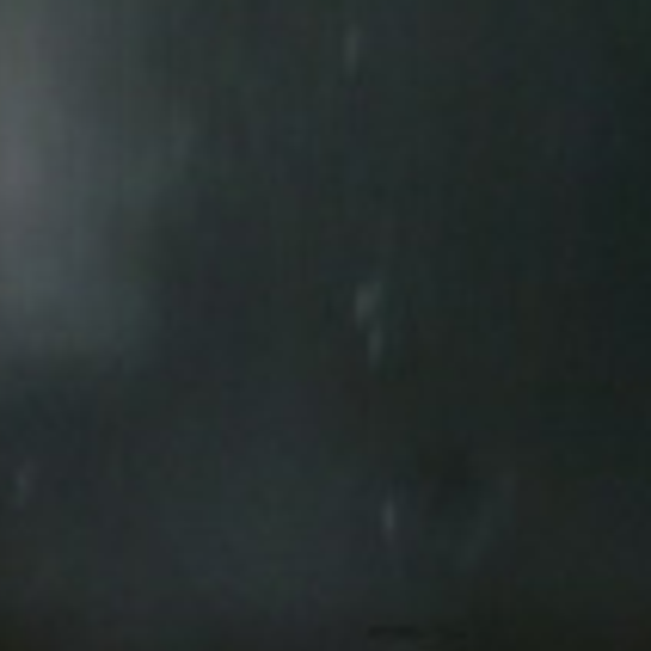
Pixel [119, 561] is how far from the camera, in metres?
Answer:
0.104
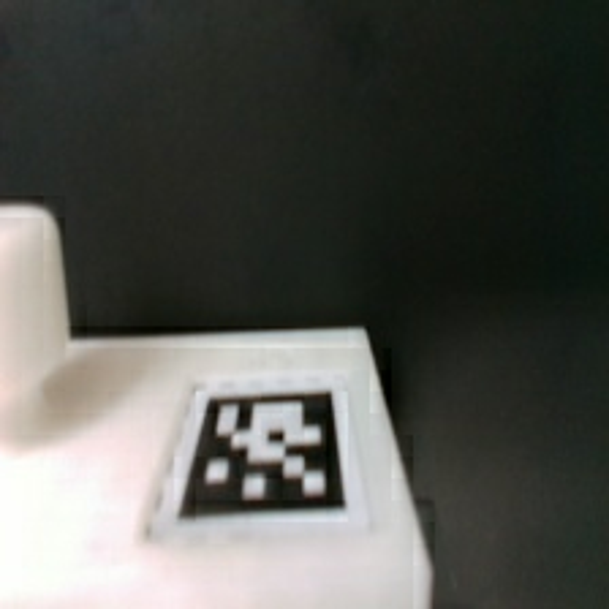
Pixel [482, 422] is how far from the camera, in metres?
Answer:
0.105
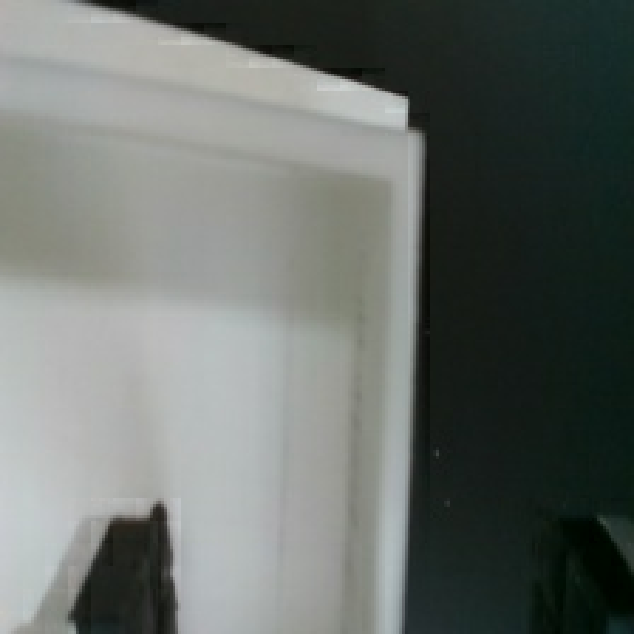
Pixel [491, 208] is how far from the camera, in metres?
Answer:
0.191
